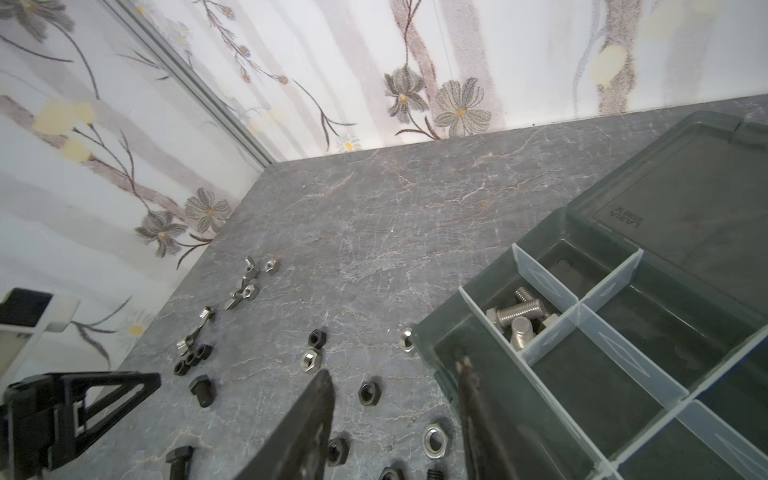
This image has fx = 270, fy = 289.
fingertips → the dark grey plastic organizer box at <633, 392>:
9 in
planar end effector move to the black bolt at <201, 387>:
11 in to the left / 11 in down
